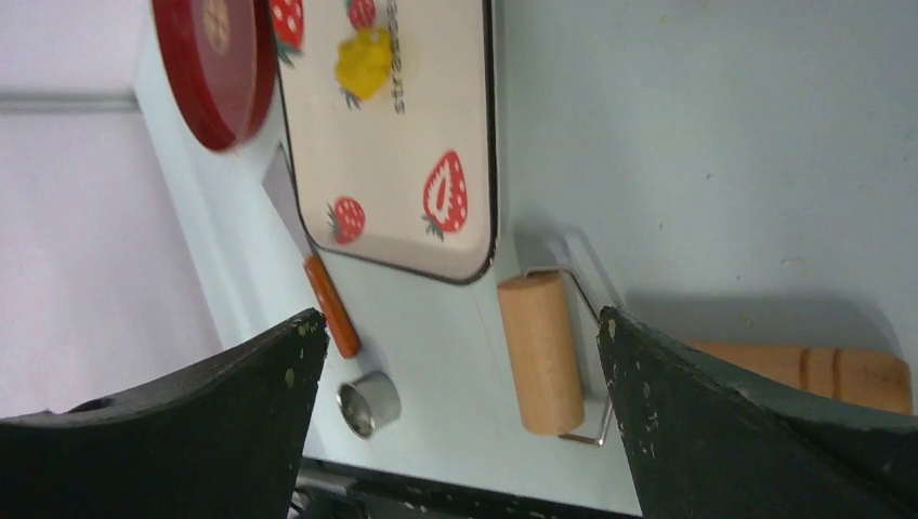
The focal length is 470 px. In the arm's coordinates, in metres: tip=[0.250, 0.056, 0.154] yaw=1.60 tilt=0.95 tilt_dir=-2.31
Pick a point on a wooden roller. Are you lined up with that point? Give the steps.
Wooden roller: pixel (530, 296)
Going straight down, the gripper lands at: (648, 241)
Offset right in the picture: about -0.049 m
Offset up in the picture: about -0.035 m
Picture right, in the arm's axes = (cos(yaw), sin(yaw)) = (cos(1.60), sin(1.60)) = (-0.029, 1.000)
Picture up, in the arm's axes = (-sin(yaw), cos(yaw)) = (-1.000, -0.029)
Move = offset right * picture right + offset up * picture up = -0.049 * (-0.029, 1.000) + (-0.035) * (-1.000, -0.029) = (0.036, -0.048) m
Goal = tip + move = (0.250, 0.056) + (0.036, -0.048) = (0.286, 0.008) m
Distance to move = sqrt(0.036^2 + (-0.048)^2) = 0.060 m
Lined up (within 0.02 m)? 0.060 >= 0.02, so no
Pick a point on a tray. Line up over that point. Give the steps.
Tray: pixel (390, 150)
Going straight down, the gripper lands at: (648, 241)
Offset right in the picture: about -0.213 m
Offset up in the picture: about 0.038 m
Picture right, in the arm's axes = (cos(yaw), sin(yaw)) = (cos(1.60), sin(1.60)) = (-0.029, 1.000)
Picture up, in the arm's axes = (-sin(yaw), cos(yaw)) = (-1.000, -0.029)
Move = offset right * picture right + offset up * picture up = -0.213 * (-0.029, 1.000) + 0.038 * (-1.000, -0.029) = (-0.032, -0.214) m
Goal = tip + move = (0.250, 0.056) + (-0.032, -0.214) = (0.218, -0.158) m
Distance to move = sqrt((-0.032)^2 + (-0.214)^2) = 0.216 m
Lined up before moving (within 0.02 m)? 0.216 >= 0.02, so no
